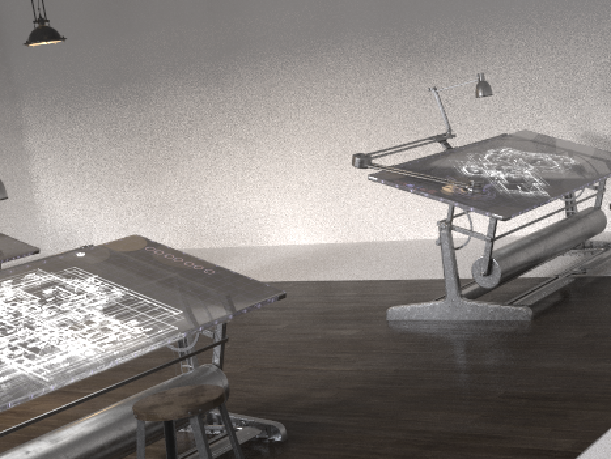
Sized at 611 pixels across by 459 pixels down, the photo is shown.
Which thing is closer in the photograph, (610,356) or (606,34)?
(610,356)

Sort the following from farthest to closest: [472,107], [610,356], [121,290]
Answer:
[472,107], [610,356], [121,290]

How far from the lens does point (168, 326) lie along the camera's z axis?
15.1ft

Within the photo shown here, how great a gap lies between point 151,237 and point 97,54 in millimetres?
1909

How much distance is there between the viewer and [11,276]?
4916mm

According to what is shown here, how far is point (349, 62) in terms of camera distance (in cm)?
1001

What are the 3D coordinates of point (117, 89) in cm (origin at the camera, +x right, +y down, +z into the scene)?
(-187, -140, 1176)

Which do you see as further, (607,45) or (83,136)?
(83,136)

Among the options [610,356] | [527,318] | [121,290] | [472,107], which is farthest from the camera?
[472,107]

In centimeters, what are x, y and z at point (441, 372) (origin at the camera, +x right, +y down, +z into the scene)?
(67, 71, 569)

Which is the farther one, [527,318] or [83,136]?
[83,136]

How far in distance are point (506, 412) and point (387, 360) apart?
1263 mm

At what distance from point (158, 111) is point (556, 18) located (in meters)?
4.32

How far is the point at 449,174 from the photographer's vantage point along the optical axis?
22.8 ft

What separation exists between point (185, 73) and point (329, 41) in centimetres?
173

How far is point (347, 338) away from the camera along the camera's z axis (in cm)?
673

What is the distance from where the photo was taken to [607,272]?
7.40m

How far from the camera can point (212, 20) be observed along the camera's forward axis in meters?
10.8

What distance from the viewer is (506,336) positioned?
618 cm

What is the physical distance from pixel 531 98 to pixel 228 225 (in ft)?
11.4

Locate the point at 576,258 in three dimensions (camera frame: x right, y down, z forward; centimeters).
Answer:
(190, 20, 803)

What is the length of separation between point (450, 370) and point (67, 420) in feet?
6.41

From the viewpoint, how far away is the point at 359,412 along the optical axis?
5252 mm
